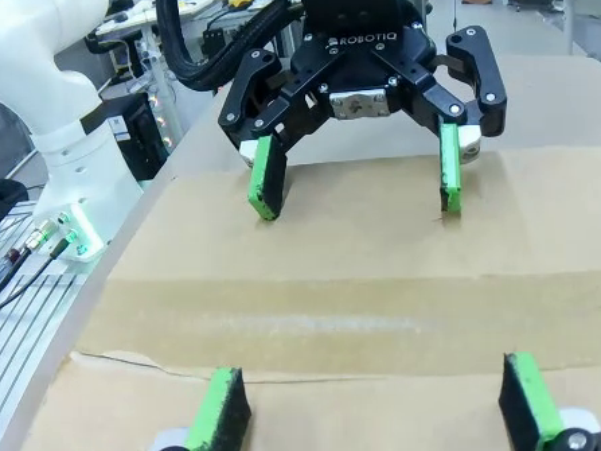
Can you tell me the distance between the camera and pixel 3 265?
69.7 cm

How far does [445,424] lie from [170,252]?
6.54 inches

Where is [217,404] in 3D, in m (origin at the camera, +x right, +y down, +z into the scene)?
(-0.022, 0.046, 0.121)

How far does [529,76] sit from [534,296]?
53.7cm

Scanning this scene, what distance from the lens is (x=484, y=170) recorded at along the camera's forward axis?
0.245 metres

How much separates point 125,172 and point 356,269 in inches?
21.78

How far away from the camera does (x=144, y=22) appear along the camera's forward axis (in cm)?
181.1

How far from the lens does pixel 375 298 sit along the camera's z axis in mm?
192

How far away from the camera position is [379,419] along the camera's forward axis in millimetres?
147

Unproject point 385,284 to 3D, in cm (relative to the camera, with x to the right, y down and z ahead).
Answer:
(3.5, 2.4, 19.7)

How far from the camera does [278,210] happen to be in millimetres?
254

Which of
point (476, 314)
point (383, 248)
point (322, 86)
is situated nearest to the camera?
point (476, 314)

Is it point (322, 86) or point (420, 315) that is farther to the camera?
point (322, 86)

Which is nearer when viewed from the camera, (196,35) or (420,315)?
(420,315)

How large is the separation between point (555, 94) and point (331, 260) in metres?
0.480

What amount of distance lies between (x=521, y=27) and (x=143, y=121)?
10.012 ft

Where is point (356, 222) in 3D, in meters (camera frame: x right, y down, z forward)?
(0.027, -0.001, 0.234)

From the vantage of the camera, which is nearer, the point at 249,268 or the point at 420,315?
the point at 420,315

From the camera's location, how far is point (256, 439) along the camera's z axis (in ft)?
0.485

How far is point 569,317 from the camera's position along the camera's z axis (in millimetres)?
163

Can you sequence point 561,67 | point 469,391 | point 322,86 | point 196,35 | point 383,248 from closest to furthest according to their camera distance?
point 469,391
point 383,248
point 322,86
point 561,67
point 196,35

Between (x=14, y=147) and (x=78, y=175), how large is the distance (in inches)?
117.44

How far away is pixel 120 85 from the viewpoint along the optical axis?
11.175 ft
